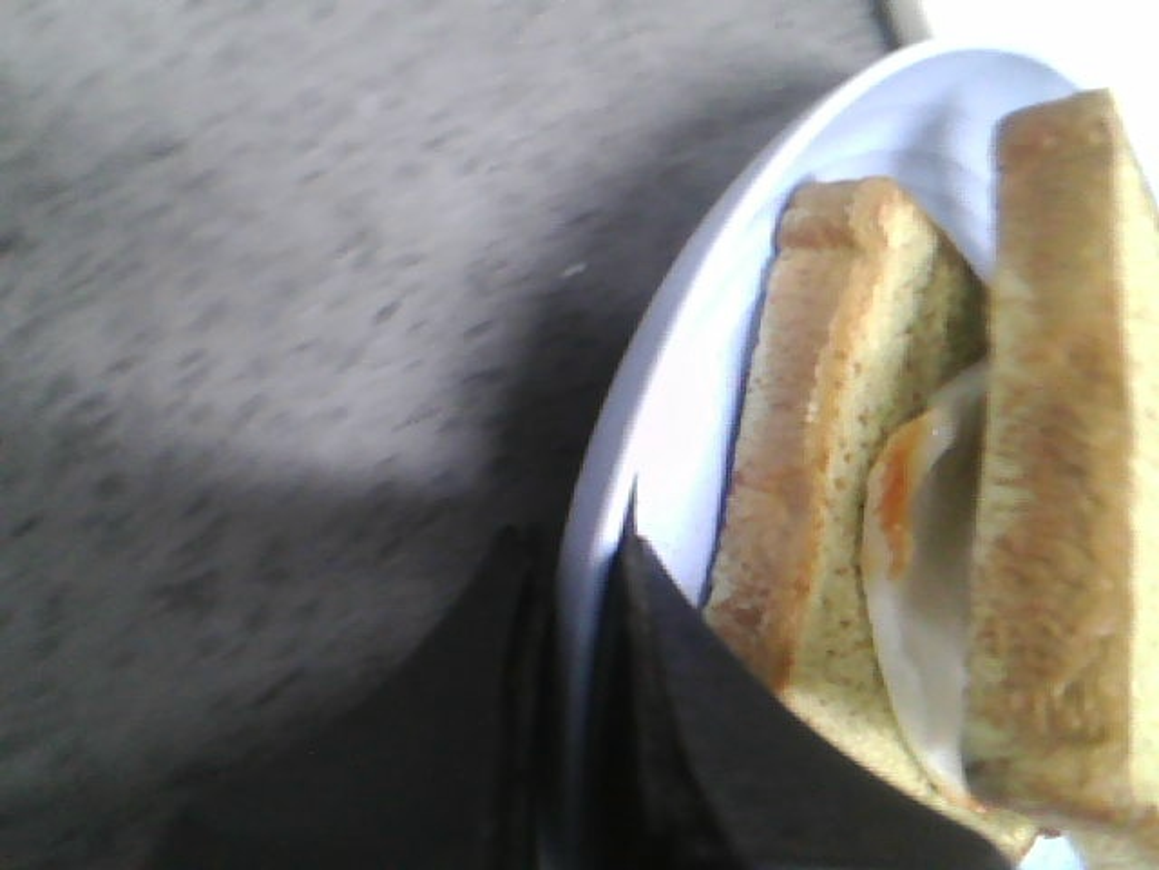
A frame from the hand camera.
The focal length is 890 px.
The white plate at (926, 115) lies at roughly 0.175 meters from the camera.
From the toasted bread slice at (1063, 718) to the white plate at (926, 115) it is 0.113 meters.
